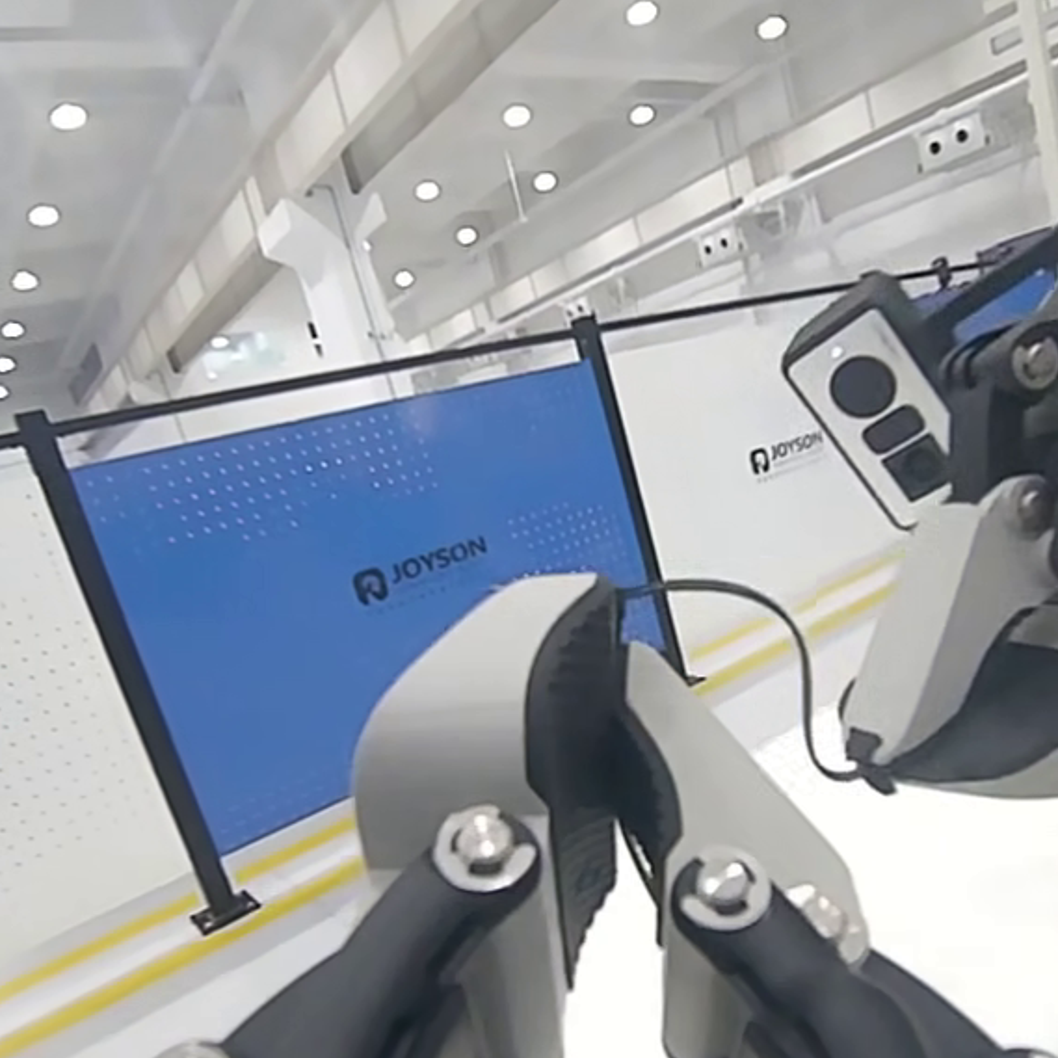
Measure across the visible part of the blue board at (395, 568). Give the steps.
Real size ≈ 135.2 cm
Opposite edges: (147, 663), (620, 483)
Apparent size = √((620 − 147)² + (663 − 483)²) = 506 px
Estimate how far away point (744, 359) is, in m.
2.915
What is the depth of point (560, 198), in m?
6.021
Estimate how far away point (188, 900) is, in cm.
204.0
